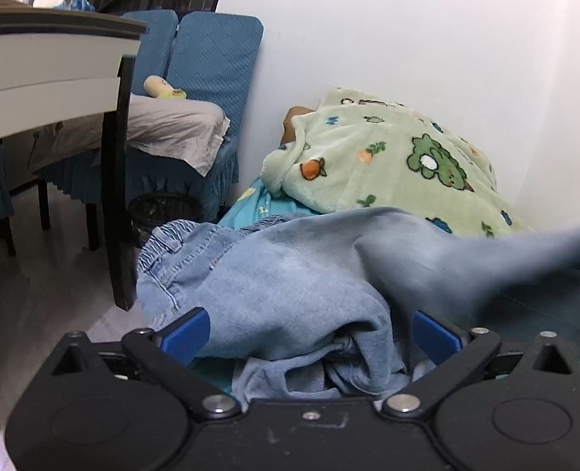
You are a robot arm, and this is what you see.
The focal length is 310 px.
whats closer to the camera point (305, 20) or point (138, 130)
point (138, 130)
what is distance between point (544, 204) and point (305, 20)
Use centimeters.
117.5
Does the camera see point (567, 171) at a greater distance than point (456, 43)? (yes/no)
No.
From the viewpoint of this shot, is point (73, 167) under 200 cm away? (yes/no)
Yes.
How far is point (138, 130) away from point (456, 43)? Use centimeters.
115.7
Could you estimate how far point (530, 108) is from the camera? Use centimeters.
95.0
